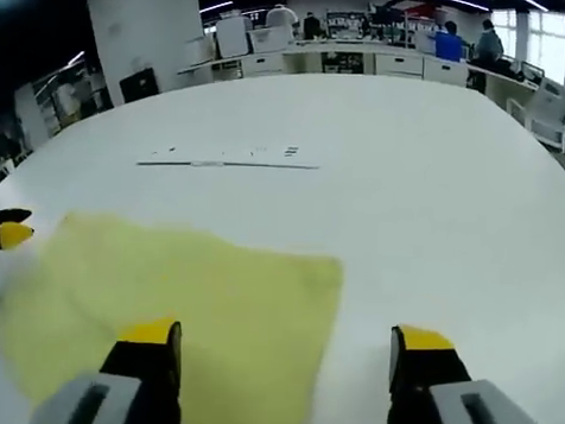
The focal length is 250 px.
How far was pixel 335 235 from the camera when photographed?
0.193 metres

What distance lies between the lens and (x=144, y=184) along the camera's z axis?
30.3 cm

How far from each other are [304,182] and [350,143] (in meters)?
0.108

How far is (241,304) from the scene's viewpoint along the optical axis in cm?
15.3

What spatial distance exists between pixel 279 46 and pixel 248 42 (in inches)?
11.67

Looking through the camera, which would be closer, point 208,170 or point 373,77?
point 208,170

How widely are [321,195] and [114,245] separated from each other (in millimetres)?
210

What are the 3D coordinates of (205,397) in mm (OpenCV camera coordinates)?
(-42, 101, 105)

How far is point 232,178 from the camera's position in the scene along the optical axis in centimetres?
28.0

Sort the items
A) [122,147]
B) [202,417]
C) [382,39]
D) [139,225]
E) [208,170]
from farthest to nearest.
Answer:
[382,39] → [122,147] → [208,170] → [139,225] → [202,417]

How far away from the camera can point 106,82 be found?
2225 mm

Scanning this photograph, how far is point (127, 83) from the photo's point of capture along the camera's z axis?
6.521 feet

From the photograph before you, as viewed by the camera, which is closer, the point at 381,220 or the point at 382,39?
the point at 381,220

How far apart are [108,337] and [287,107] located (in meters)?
0.467

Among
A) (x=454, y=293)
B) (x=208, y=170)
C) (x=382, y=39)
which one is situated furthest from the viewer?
(x=382, y=39)

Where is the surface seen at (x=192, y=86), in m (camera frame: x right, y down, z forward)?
(-0.991, -1.396, 2.403)

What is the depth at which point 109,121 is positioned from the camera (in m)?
0.773

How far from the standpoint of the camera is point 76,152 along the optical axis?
54.7 cm

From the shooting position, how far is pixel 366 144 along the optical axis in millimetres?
308

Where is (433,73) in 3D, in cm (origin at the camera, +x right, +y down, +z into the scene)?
(119.9, -109.5, 149.3)

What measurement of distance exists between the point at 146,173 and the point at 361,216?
0.299 metres

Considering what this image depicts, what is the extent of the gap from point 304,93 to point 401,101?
226 mm

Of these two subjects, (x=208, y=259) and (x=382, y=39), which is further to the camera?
(x=382, y=39)
